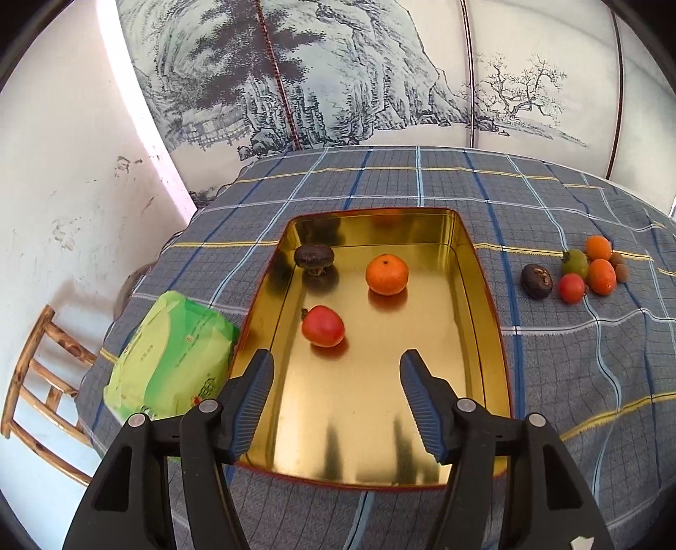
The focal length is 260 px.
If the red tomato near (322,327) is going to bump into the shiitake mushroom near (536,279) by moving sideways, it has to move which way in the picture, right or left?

Right.

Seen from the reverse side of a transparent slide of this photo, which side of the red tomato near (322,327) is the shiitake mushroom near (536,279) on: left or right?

Left.

